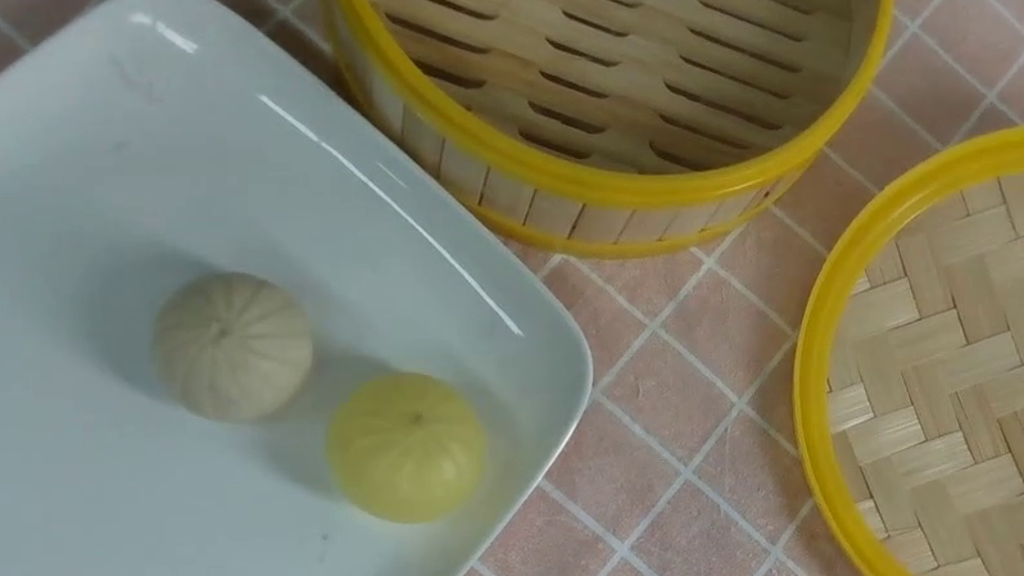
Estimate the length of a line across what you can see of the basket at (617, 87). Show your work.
True size: about 19.7 cm
Opposite edges: (354, 93), (864, 93)
Size in the image = 864 - 354 = 510 px
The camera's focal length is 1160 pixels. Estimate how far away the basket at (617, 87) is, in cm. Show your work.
Distance = focal length * true size / size in the image = 1160 * 19.7 / 510 = 44.8 cm
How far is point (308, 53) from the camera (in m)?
0.471
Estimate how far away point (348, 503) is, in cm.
42.9
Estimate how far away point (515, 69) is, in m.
0.460
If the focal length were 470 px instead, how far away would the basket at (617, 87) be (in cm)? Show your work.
Distance = focal length * true size / size in the image = 470 * 19.7 / 510 = 18.2 cm
